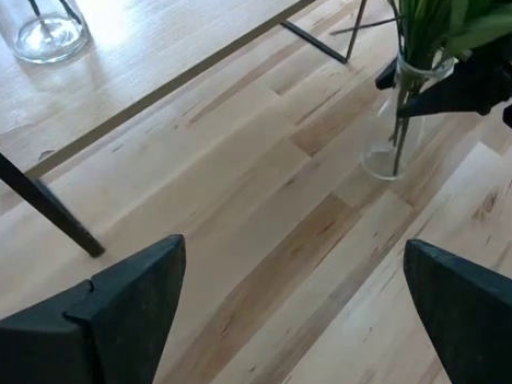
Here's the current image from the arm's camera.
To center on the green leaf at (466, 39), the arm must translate right.
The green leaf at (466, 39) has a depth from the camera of 25.0 centimeters.
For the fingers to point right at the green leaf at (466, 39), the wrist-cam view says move up.
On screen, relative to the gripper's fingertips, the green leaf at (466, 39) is higher.
